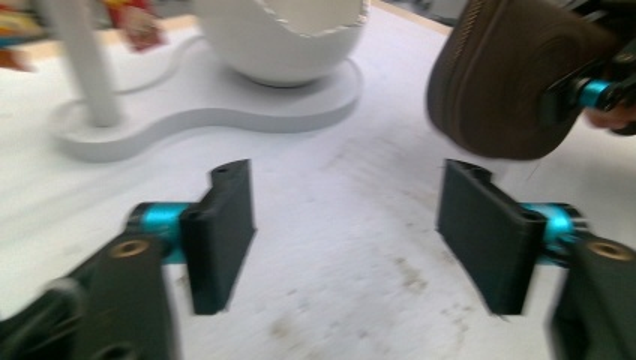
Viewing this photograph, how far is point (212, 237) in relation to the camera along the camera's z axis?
0.076m

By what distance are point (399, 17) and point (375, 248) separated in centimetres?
46.0

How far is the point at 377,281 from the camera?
0.174m

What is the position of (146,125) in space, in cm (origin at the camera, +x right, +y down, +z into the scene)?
(-11.3, -3.6, 21.3)

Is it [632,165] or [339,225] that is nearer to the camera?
[339,225]

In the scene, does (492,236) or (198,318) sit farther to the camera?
(198,318)

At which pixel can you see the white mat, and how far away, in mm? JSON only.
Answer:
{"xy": [338, 299], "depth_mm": 163}

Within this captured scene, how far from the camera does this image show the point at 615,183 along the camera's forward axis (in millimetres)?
280

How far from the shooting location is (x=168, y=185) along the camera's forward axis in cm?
19.7

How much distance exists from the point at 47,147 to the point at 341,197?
0.188m

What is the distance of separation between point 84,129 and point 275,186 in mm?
123

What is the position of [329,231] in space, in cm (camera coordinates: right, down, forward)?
(0.6, 3.0, 19.2)

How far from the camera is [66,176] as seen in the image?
0.189 metres

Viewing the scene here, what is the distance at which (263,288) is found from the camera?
161 mm

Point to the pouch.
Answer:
(498, 83)

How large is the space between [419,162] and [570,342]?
0.650 feet

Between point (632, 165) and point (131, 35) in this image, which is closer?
point (131, 35)

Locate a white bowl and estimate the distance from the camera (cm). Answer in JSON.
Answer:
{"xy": [281, 38], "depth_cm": 21.6}

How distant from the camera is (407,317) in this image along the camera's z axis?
16.3cm

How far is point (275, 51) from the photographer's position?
0.225m

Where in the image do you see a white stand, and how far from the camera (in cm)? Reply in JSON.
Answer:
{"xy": [225, 105], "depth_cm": 24.1}
